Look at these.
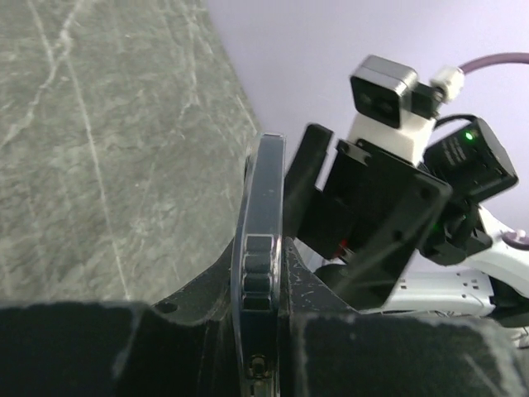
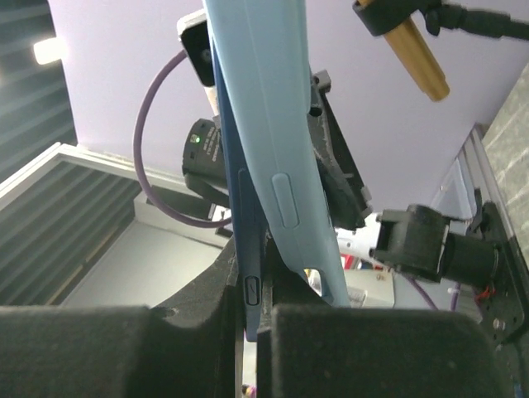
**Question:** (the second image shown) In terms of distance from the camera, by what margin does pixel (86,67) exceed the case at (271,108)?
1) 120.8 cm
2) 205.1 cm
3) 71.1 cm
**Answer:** 3)

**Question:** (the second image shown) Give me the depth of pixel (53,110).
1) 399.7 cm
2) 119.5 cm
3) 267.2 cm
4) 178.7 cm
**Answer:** 3)

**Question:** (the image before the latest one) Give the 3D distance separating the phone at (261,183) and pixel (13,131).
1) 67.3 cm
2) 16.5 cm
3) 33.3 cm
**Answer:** 3)

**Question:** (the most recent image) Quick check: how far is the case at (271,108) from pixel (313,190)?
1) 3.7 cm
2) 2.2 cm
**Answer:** 2)

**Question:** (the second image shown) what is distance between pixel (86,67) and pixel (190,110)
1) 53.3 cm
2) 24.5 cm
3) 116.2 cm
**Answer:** 2)

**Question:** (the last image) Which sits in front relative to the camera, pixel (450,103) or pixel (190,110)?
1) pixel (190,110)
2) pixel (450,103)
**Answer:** 2)

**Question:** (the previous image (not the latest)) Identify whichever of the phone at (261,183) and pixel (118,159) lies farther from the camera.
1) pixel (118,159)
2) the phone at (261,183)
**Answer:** 1)

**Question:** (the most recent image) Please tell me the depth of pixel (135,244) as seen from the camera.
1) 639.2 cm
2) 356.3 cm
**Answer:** 2)

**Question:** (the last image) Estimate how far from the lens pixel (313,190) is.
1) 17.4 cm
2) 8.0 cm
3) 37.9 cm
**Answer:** 2)

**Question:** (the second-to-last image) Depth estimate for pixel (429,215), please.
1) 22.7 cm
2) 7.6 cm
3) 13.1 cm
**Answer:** 1)

